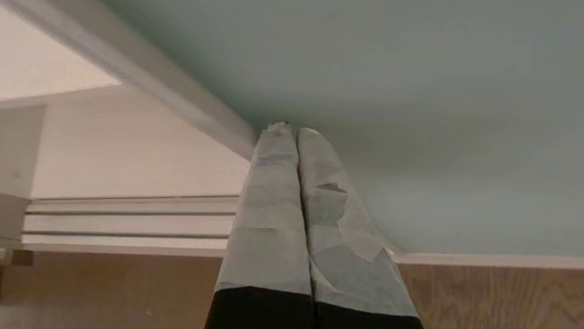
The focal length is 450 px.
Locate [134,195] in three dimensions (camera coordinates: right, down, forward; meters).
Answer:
(-0.310, 0.060, 0.864)

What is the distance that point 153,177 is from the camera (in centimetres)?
86.1

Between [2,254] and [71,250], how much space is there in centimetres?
16.5

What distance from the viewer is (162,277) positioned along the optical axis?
891 millimetres

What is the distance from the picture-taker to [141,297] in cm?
89.2

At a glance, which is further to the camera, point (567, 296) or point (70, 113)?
point (70, 113)

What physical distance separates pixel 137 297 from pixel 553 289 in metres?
0.733

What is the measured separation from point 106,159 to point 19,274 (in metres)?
0.370

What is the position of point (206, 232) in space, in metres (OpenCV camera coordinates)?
(-0.156, 0.123, 0.809)

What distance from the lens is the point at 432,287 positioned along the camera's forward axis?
0.757m

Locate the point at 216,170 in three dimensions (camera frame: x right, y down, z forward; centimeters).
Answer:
(-14.1, 1.2, 82.7)

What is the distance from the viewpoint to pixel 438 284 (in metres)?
0.757

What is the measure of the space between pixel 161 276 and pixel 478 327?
22.67 inches

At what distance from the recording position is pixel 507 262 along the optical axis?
0.723 metres

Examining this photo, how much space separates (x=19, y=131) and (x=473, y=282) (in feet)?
2.994

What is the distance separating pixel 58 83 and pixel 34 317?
0.802 metres

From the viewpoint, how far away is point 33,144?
937mm

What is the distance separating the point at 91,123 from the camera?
936 mm

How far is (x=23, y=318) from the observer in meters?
0.956
